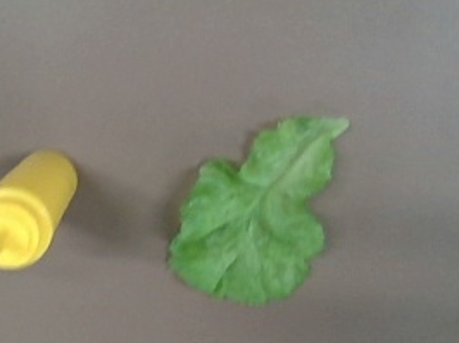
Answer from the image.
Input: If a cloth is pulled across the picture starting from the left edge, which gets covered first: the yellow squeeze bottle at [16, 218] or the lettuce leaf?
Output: The yellow squeeze bottle.
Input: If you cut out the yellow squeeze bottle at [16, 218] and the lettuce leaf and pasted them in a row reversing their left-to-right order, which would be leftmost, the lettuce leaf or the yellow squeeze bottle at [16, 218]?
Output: The lettuce leaf.
